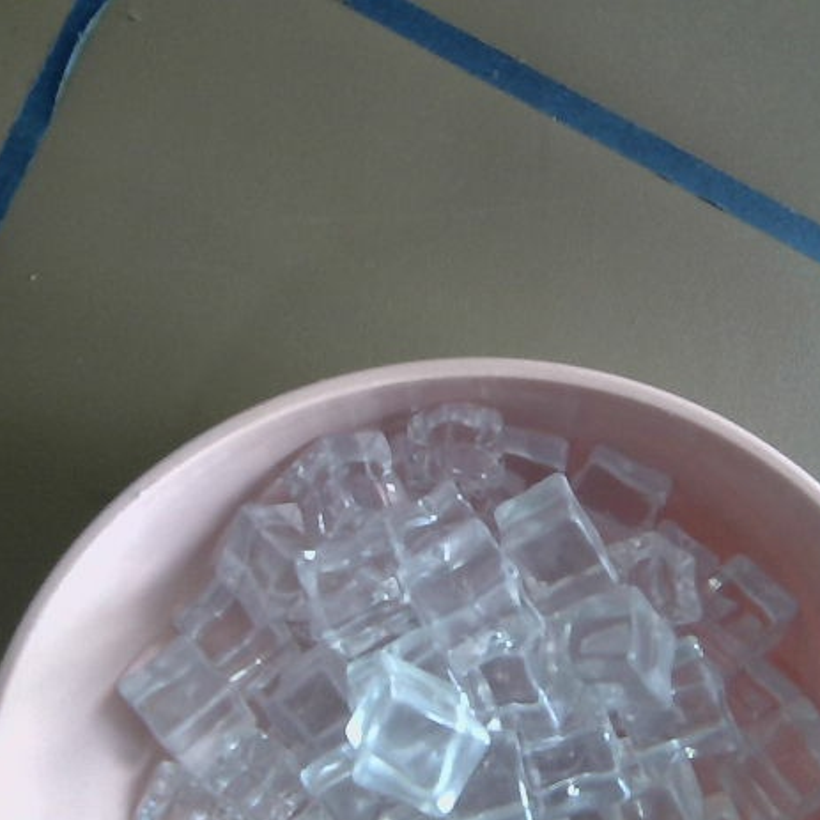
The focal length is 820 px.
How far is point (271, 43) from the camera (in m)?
0.245
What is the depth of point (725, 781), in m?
0.203
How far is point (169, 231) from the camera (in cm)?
24.9
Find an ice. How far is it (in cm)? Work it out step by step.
Location: (415, 732)
Endpoints: (355, 710), (475, 767)
Size in pixels = sqrt((475 - 355)**2 + (767 - 710)**2) = 133 px
Real size ~ 2.8 cm
Depth = focal length * real size / size in pixels = 820 * 2.8 / 133 = 17.3 cm
